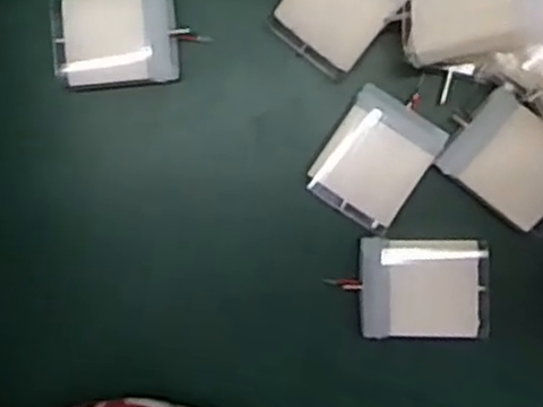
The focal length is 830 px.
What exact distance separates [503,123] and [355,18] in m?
0.075

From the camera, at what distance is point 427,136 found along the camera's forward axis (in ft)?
1.141

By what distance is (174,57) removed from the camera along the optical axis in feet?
1.176

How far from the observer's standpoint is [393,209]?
35.4 cm

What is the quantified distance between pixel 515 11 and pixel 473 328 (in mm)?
129

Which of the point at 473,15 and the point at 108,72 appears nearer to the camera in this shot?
the point at 473,15

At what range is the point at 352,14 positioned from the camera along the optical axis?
1.104 ft

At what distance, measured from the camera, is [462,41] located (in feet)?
1.017

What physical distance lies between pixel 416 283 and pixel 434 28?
105mm

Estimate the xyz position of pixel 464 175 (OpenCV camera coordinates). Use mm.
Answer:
(79, -12, 349)

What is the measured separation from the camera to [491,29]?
30.7 centimetres

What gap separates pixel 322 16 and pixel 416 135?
63mm

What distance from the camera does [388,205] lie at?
1.161ft

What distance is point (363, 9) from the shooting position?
1.095 ft

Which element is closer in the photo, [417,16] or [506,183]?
[417,16]

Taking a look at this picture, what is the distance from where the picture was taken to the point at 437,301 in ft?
1.149

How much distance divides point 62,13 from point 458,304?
20.7 centimetres

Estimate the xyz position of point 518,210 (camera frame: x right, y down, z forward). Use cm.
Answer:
(10.0, 0.3, 34.7)

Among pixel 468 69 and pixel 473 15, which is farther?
pixel 468 69

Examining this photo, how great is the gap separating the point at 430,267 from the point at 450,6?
10.7 cm

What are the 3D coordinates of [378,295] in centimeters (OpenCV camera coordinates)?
(4.4, 3.8, 35.1)
